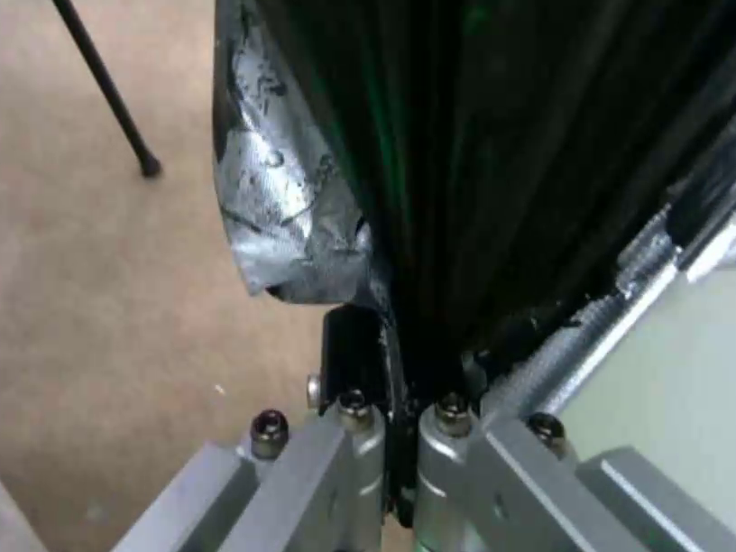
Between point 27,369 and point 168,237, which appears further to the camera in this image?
point 168,237

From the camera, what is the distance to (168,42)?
3.329ft

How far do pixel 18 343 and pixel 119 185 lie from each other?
0.255m

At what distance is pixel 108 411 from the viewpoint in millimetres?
466

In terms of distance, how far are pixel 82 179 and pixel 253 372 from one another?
0.413 meters

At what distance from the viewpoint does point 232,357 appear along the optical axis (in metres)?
0.527

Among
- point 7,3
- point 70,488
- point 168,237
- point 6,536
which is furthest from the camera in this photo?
point 7,3

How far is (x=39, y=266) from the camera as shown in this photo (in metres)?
0.563

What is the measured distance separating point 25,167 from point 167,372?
41.5cm

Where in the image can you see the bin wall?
(689, 399)

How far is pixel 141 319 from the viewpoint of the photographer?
0.547 m

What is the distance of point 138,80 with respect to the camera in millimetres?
892

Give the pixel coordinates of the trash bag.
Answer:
[473,130]

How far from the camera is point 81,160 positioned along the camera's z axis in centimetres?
70.1

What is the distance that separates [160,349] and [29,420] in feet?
0.459

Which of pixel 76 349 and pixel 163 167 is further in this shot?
pixel 163 167

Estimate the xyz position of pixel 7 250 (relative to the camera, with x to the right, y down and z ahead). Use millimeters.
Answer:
(-492, -26, 566)

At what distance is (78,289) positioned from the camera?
1.818 ft

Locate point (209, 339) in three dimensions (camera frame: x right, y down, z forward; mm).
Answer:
(-201, 60, 540)
